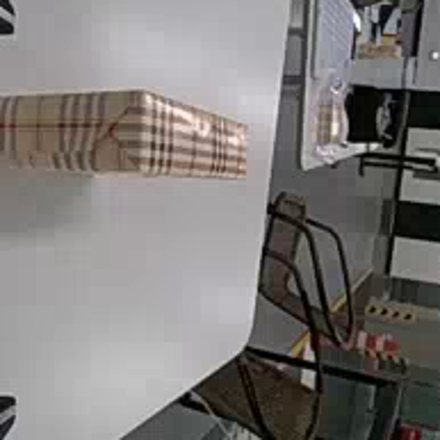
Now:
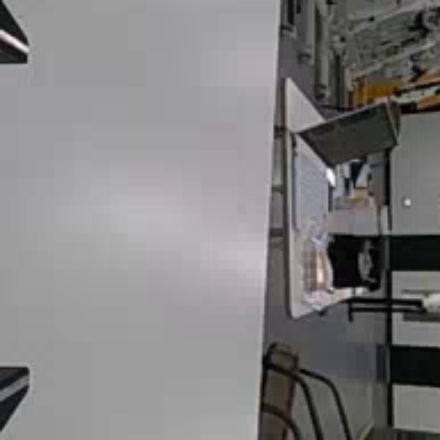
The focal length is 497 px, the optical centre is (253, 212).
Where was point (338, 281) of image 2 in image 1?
[353, 135]
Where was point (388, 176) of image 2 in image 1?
[419, 25]
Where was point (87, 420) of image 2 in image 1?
[72, 270]
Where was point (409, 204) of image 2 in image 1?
[437, 57]
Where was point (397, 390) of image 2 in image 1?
[398, 243]
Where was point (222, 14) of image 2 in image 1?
out of view
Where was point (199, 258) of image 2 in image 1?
[200, 103]
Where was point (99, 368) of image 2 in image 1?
[82, 218]
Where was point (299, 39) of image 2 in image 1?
out of view
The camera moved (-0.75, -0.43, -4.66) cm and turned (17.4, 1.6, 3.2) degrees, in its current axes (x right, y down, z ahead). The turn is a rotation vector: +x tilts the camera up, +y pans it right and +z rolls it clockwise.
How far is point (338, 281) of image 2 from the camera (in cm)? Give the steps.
Match in image 1: (353, 135)
Lens distortion: small
Without the rotation = (353, 135) rotated by (-17.4, -1.6, -3.2) degrees = (338, 282)
Shift in y = 282 − 281 = 1 px, too small to triangulate
Depth ≈ 162.5 cm
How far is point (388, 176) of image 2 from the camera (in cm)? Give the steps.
Match in image 1: (419, 25)
Lens distortion: small
Without the rotation = (419, 25) rotated by (-17.4, -1.6, -3.2) degrees = (388, 177)
Shift in y = 177 − 176 = 1 px, too small to triangulate
Depth ≈ 886.2 cm
